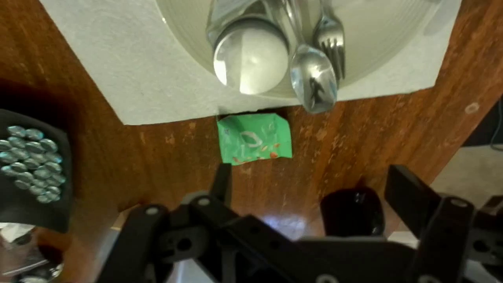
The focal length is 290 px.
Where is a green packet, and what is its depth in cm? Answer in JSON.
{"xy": [255, 138], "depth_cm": 32.6}
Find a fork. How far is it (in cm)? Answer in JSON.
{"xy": [331, 39], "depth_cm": 23.5}
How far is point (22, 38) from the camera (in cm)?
26.9
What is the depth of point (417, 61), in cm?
27.9
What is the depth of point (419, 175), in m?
0.406
